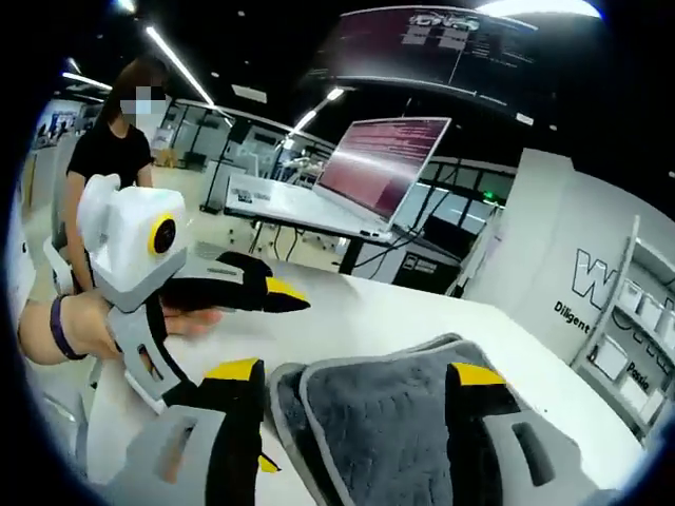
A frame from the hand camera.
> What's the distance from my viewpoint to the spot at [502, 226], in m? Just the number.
2.23
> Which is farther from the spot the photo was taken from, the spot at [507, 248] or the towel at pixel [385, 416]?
spot at [507, 248]
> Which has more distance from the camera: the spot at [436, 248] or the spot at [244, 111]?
spot at [244, 111]
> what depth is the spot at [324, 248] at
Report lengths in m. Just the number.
3.43
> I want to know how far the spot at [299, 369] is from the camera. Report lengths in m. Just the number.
0.17
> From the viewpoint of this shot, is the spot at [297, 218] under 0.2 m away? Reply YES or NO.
NO
